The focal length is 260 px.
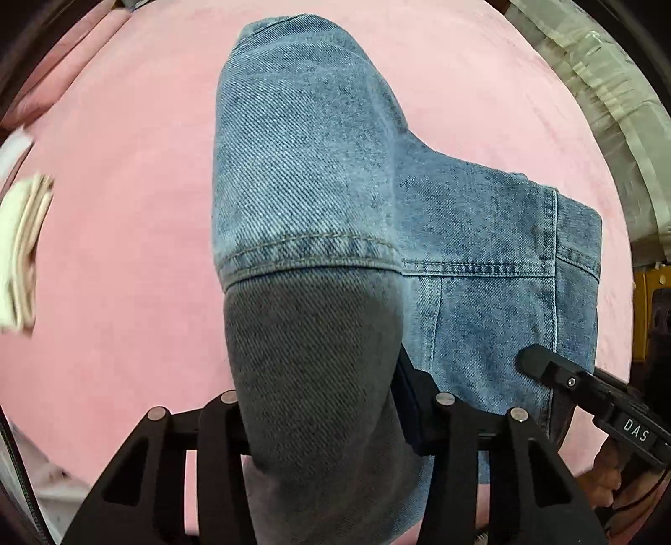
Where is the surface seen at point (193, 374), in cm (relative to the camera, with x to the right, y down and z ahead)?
(-13.5, 8.6, 21.3)

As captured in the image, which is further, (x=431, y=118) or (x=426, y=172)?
(x=431, y=118)

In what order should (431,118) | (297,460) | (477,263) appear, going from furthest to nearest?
1. (431,118)
2. (477,263)
3. (297,460)

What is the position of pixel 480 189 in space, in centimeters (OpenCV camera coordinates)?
(12.5, -8.1, 18.2)

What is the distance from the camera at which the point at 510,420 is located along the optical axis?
62 millimetres

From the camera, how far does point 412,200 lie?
0.601 ft

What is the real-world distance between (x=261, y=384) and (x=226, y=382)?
0.575ft

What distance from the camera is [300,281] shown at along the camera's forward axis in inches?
2.71

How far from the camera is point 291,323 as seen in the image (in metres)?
0.069

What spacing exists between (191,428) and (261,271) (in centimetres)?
6.1

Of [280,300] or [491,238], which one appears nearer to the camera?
[280,300]

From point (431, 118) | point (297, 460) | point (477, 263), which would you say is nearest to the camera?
point (297, 460)

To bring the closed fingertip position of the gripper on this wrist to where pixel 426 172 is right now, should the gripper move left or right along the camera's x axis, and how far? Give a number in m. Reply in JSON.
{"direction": "right", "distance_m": 0.076}

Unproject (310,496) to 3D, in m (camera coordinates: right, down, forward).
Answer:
(-0.007, 0.072, 0.066)

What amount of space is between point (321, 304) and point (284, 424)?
37 mm

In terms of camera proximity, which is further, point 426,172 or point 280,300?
point 426,172

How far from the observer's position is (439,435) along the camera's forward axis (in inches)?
2.62

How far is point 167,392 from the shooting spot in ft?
0.677

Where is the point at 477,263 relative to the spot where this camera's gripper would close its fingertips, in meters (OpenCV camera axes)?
(0.114, -0.051, 0.049)

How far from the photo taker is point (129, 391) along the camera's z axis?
0.201 metres

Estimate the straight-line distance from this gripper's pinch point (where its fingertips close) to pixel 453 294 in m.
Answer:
0.107

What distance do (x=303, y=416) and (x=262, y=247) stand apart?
49 millimetres

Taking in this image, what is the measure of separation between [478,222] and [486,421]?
0.535ft

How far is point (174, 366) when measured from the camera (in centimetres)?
21.3

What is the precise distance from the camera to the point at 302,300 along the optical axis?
0.069 metres

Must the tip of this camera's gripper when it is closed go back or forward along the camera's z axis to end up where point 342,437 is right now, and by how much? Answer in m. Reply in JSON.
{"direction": "back", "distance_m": 0.063}
